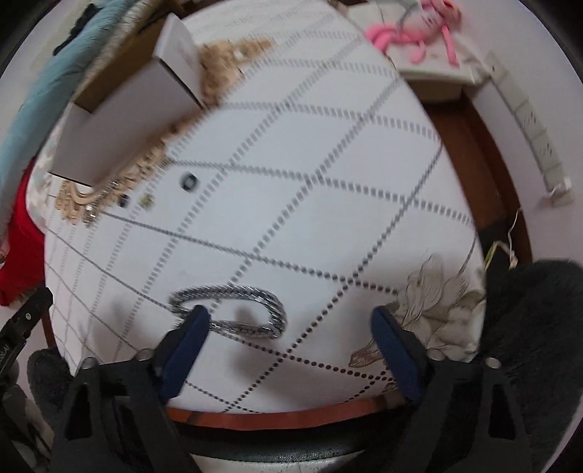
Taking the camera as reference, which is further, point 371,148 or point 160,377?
point 371,148

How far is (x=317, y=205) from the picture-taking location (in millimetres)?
136

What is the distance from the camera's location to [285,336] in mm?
133

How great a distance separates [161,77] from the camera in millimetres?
112

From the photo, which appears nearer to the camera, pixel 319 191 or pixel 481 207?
pixel 319 191

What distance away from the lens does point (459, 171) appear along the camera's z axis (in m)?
0.505

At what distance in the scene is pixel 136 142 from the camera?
169 mm

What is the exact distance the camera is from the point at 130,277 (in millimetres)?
161

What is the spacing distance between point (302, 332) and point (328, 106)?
15.7cm

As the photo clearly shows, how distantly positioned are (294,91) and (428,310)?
18.5 centimetres

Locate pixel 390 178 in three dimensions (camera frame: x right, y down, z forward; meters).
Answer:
(0.064, -0.044, 0.128)

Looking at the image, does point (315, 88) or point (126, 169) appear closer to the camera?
point (315, 88)

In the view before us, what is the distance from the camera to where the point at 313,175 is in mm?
138

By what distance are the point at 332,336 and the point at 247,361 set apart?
0.060 metres

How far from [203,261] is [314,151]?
107mm

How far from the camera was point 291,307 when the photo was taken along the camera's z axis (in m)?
0.134

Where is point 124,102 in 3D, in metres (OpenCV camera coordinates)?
(-0.135, -0.119, 0.116)
